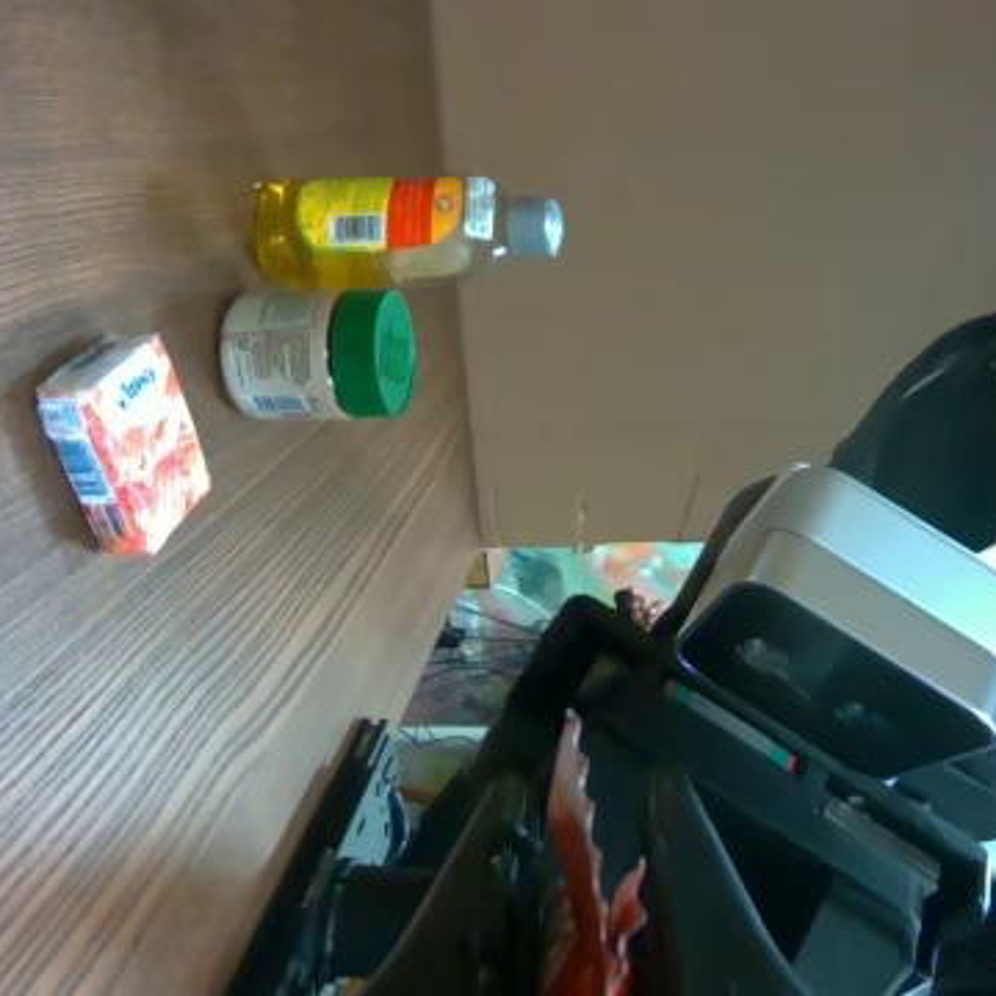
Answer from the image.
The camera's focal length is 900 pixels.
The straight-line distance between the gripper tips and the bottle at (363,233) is 437 mm.
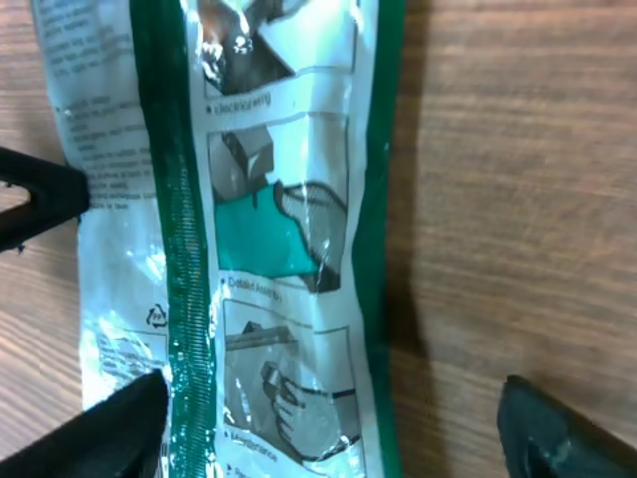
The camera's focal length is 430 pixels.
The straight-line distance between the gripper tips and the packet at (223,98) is 74 mm.
